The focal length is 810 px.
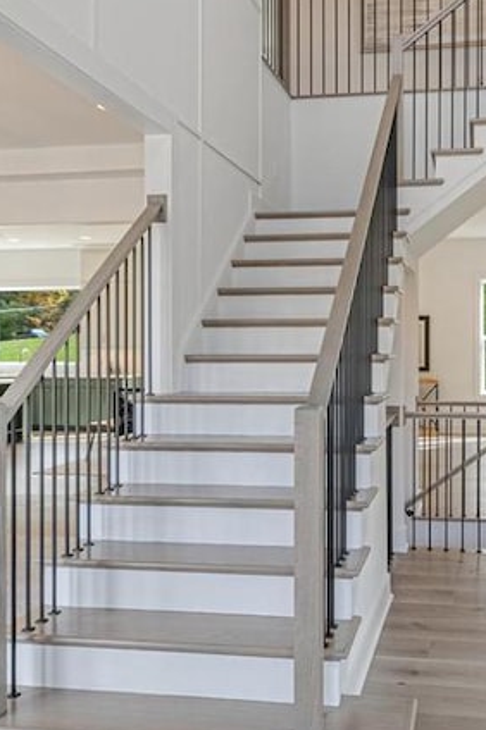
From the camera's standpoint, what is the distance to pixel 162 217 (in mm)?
4037

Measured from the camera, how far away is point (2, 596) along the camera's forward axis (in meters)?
2.67

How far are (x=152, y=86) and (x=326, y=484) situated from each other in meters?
2.15

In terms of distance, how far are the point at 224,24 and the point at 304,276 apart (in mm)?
1525

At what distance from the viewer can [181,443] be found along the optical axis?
12.2ft

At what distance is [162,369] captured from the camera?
411cm

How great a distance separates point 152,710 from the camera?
266 centimetres

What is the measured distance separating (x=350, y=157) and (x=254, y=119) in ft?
3.49

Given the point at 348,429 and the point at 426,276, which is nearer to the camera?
the point at 348,429

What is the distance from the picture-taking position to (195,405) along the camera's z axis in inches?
154

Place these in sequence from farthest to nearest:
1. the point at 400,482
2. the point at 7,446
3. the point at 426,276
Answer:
the point at 426,276 → the point at 400,482 → the point at 7,446

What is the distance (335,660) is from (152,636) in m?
0.65

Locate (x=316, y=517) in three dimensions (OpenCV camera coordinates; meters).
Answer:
(0.22, 0.44, 2.35)

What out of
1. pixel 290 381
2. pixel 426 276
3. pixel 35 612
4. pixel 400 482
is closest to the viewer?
pixel 35 612

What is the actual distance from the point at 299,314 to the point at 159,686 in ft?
7.70

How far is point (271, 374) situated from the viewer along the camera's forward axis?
13.6ft

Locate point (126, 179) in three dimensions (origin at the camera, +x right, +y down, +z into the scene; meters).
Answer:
(-0.98, -1.62, 7.21)

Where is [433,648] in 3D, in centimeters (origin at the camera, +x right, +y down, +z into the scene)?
(82, 121, 343)

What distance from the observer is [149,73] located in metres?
3.75

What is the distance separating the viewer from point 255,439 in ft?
12.3

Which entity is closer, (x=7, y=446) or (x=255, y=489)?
(x=7, y=446)

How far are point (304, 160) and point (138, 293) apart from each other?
8.70 ft

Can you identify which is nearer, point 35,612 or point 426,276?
point 35,612
